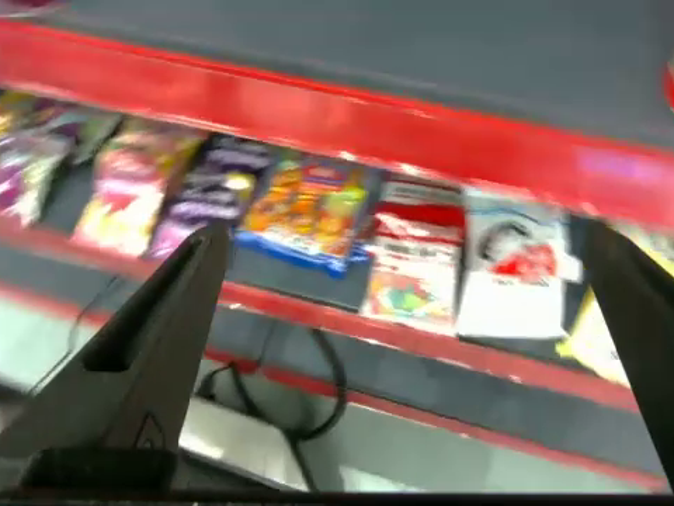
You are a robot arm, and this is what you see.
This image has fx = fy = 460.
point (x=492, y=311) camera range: 584 mm
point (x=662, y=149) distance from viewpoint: 210 mm
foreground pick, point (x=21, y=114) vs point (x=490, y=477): Point (x=21, y=114)
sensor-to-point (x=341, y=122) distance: 247 mm
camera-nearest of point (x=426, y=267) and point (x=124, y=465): Point (x=124, y=465)
